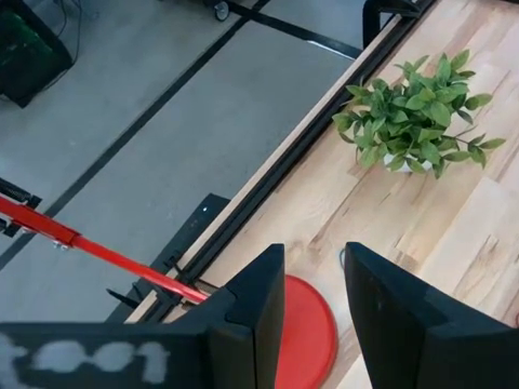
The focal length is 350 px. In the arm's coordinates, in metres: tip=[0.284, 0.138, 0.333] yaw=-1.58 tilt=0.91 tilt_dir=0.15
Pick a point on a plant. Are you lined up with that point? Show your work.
Plant: at (395, 124)
Spot straight below the gripper: (356, 367)
Error right in the picture ≈ 0.070 m
Error up in the picture ≈ 0.230 m
Picture right, in the arm's axes = (cos(yaw), sin(yaw)) = (cos(-1.58), sin(-1.58)) = (-0.009, -1.000)
Picture up, in the arm's axes = (-sin(yaw), cos(yaw)) = (1.000, -0.009)
Move = error right × picture right + error up × picture up = 0.070 × (-0.009, -1.000) + 0.230 × (1.000, -0.009) = (0.229, -0.072) m
Goal = tip + move = (0.284, 0.138) + (0.229, -0.072) = (0.513, 0.066) m
Length of the move = √(0.229² + (-0.072)²) = 0.240 m
Lined up (within 0.02 m)? 0.240 ≥ 0.02, so no
